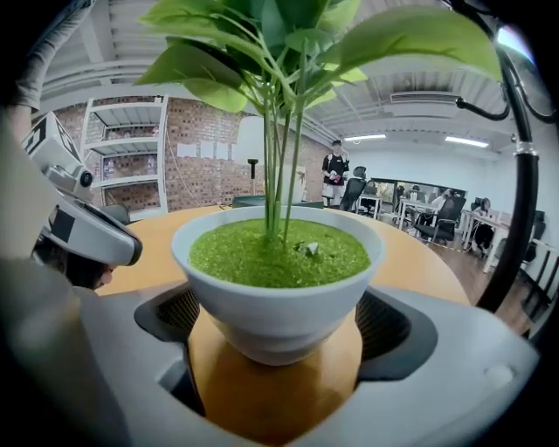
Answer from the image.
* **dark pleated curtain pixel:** Not in this picture.
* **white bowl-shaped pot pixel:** (278, 297)
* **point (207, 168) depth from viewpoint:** 2.02 metres.
